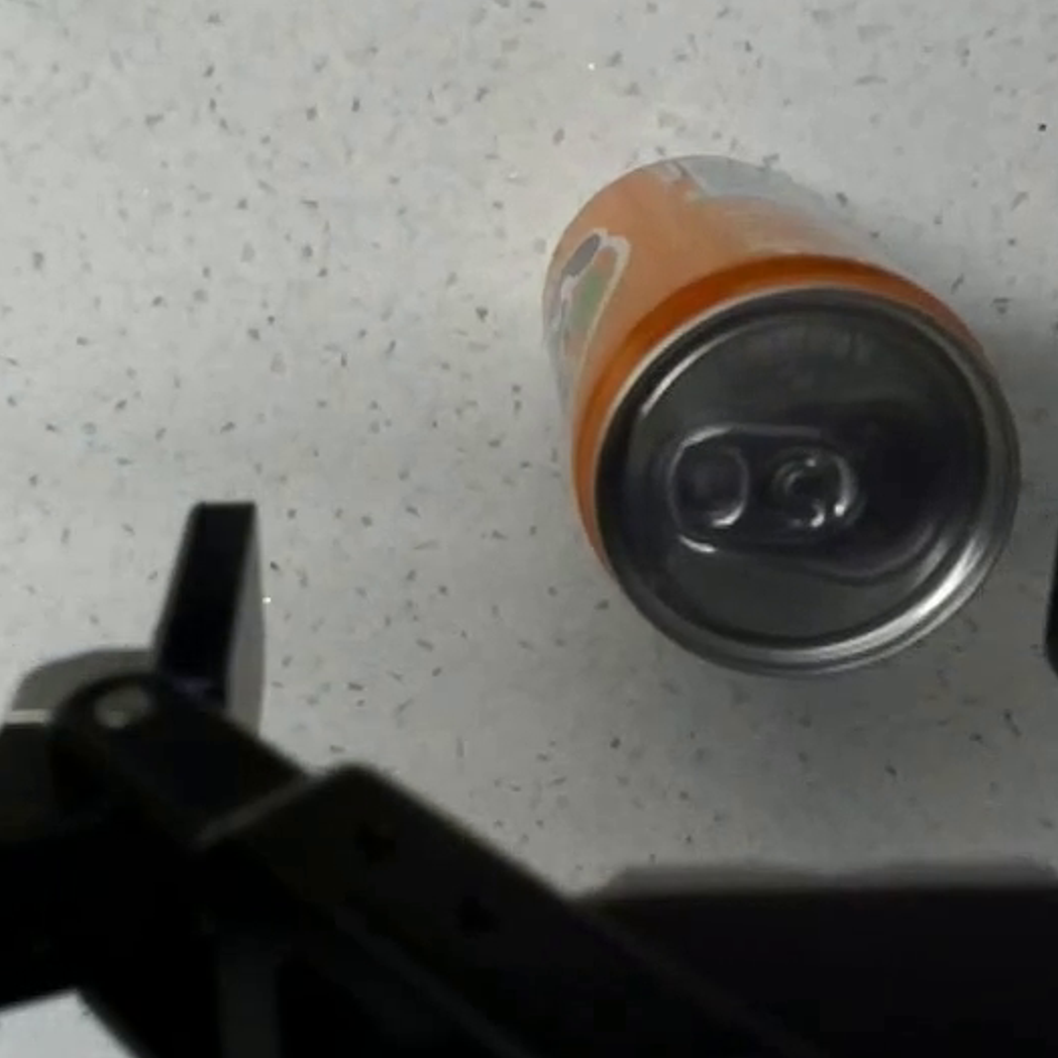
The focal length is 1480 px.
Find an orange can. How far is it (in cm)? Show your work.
Position in the image: (776, 384)
Edge pixels: (622, 586), (890, 267)
Apparent size = √((890 - 622)² + (586 - 267)²) = 417 px
Physical size ≈ 5.3 cm
Distance = focal length × physical size / apparent size = 1480 × 5.3 / 417 = 18.8 cm
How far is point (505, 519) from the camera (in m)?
0.30
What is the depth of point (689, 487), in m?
0.19
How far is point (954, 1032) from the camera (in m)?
0.09
